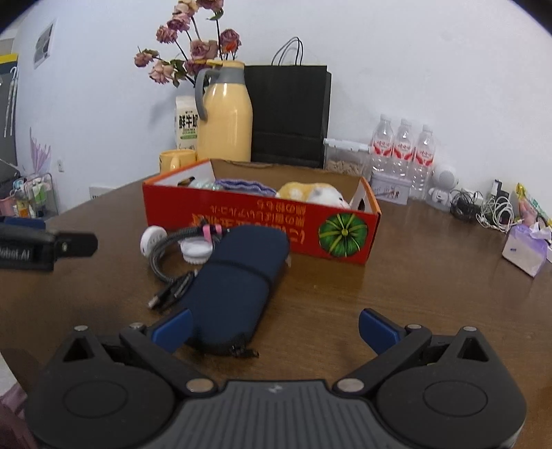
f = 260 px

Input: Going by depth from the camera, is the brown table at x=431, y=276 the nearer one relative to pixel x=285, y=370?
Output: No.
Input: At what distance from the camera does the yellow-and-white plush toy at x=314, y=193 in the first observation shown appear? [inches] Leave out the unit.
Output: 14.0
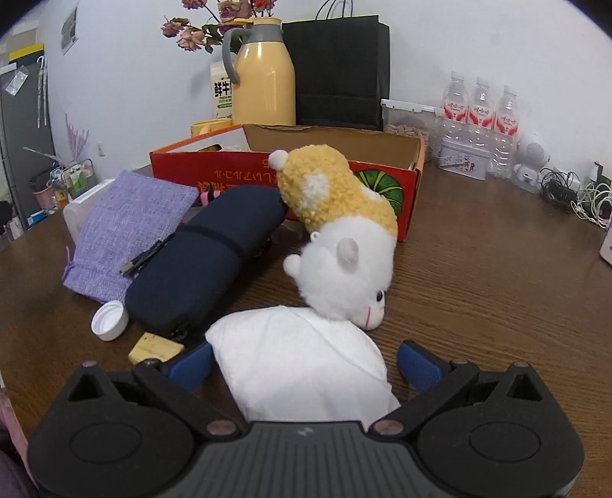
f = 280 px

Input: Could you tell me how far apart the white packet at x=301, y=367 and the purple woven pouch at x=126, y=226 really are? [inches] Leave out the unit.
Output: 7.9
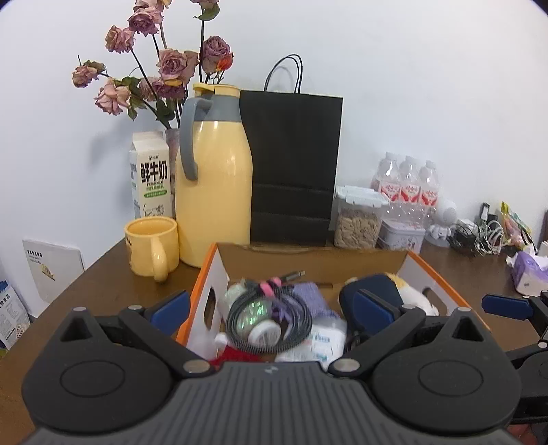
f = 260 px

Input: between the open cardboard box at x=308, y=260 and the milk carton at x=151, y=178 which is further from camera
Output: milk carton
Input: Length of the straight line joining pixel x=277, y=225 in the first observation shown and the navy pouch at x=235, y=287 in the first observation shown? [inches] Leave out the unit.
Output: 5.2
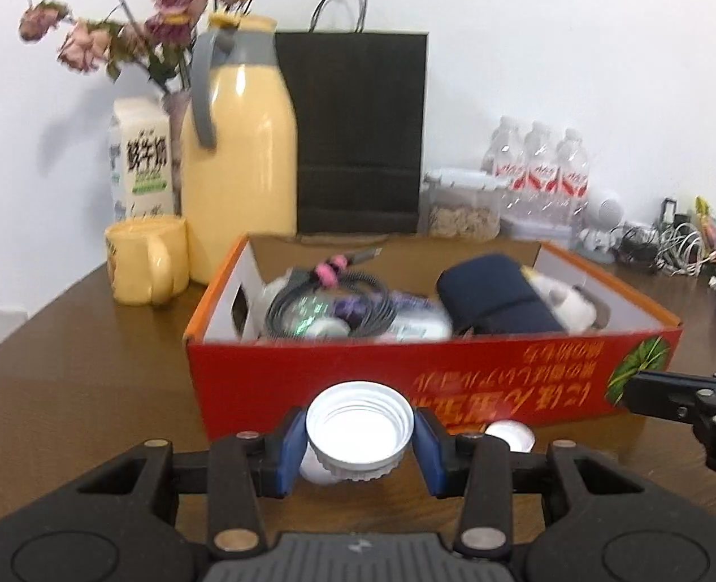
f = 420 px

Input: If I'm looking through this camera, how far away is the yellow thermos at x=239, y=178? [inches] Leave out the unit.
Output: 16.8
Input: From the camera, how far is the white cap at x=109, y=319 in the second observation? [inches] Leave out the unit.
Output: 6.3
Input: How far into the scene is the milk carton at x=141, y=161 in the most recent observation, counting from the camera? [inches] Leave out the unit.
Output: 19.0
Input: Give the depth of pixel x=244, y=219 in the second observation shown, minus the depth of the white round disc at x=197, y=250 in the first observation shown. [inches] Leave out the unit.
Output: -3.7
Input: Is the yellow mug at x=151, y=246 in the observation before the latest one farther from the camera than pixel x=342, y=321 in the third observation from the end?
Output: Yes.
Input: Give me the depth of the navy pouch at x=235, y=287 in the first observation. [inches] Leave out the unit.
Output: 7.9
